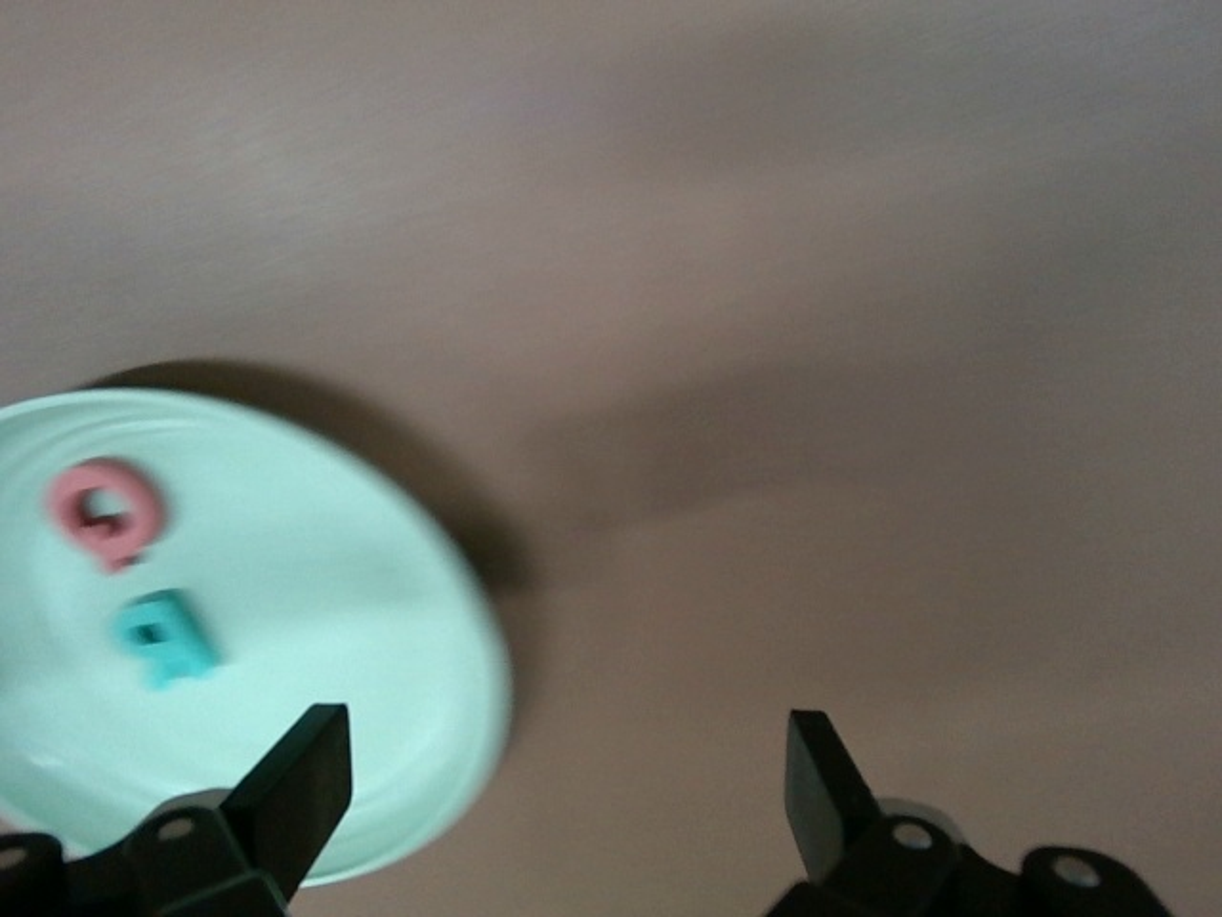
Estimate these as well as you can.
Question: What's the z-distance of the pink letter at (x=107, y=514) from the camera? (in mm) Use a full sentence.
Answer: Along the camera's viewing axis, the pink letter at (x=107, y=514) is 237 millimeters out.

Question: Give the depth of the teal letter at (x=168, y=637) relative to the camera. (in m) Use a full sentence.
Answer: The range from the camera to the teal letter at (x=168, y=637) is 0.252 meters.

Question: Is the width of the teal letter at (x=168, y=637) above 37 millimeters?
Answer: no

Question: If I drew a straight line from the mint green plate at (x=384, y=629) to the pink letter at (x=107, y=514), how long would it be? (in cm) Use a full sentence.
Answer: A straight line from the mint green plate at (x=384, y=629) to the pink letter at (x=107, y=514) would be 9.5 centimeters long.

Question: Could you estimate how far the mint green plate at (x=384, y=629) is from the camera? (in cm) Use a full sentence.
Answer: The mint green plate at (x=384, y=629) has a depth from the camera of 25.7 centimeters.

